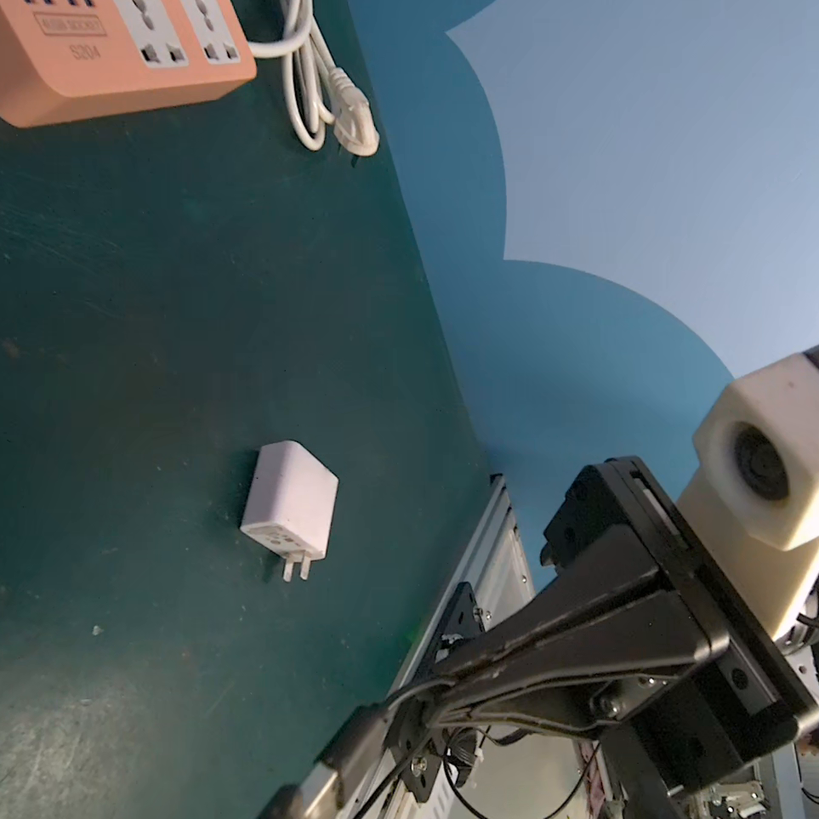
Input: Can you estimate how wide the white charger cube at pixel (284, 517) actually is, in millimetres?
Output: Best guess: 49mm.
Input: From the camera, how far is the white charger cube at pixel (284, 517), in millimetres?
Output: Roughly 310mm from the viewpoint.
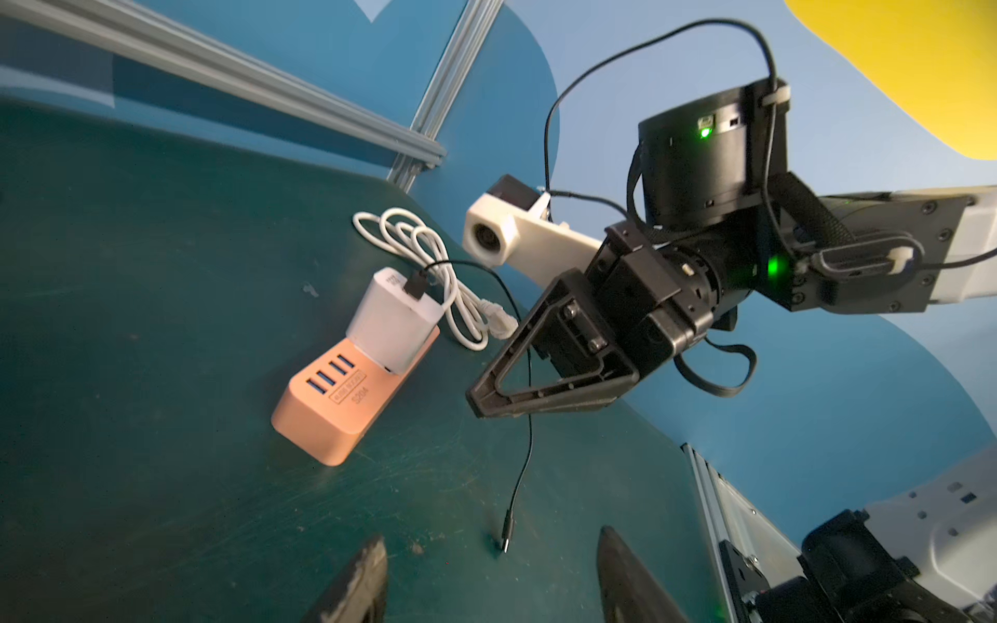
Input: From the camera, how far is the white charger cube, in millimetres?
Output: Roughly 228mm from the viewpoint.
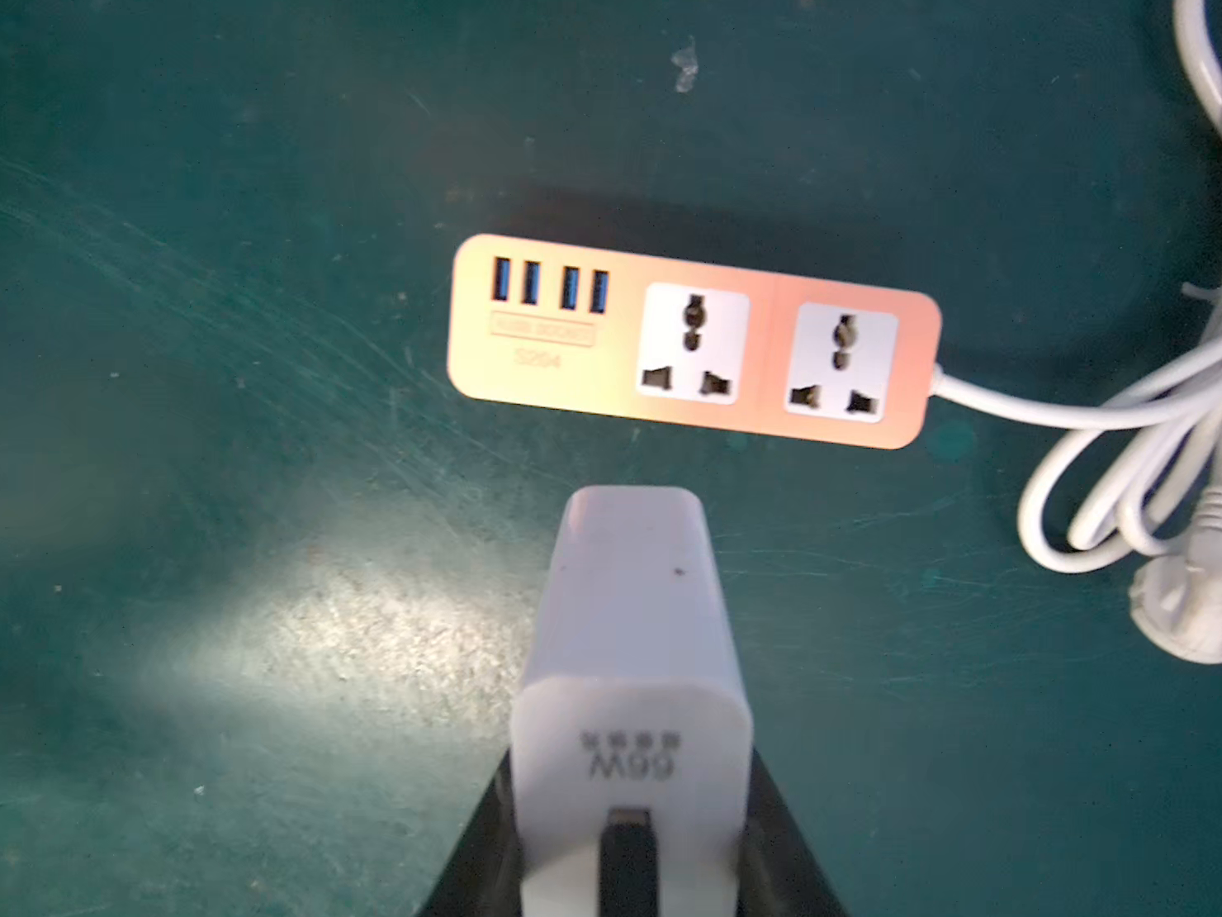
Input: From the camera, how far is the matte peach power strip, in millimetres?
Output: Roughly 180mm from the viewpoint.
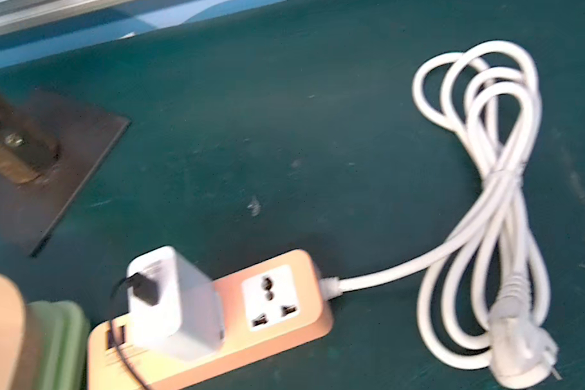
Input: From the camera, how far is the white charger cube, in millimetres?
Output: Roughly 233mm from the viewpoint.
